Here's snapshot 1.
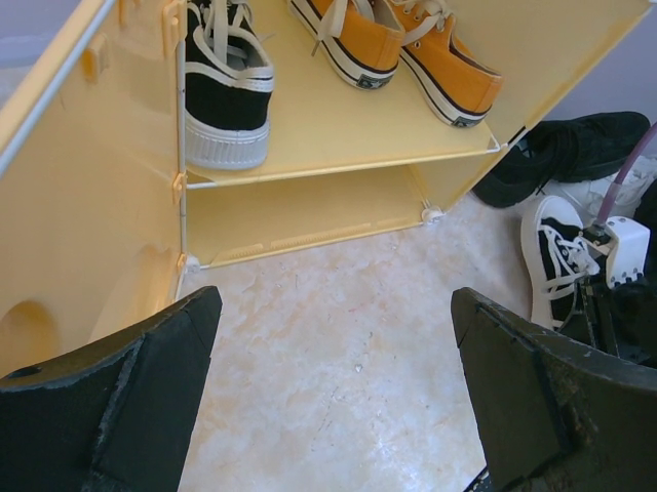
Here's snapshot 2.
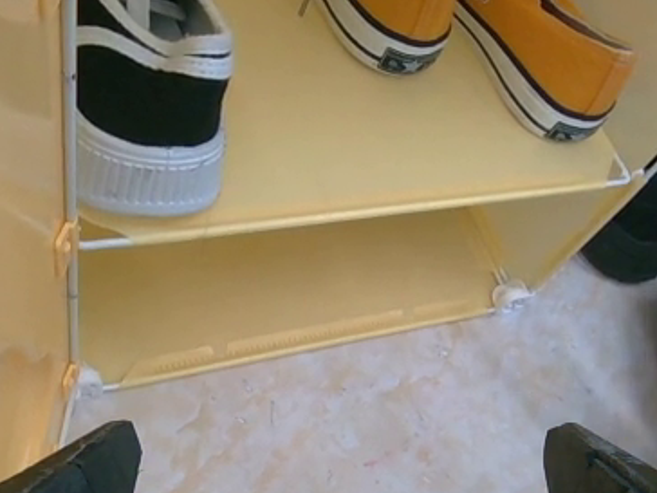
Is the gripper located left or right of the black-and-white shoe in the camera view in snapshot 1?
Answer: right
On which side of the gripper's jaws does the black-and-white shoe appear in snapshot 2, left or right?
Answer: left
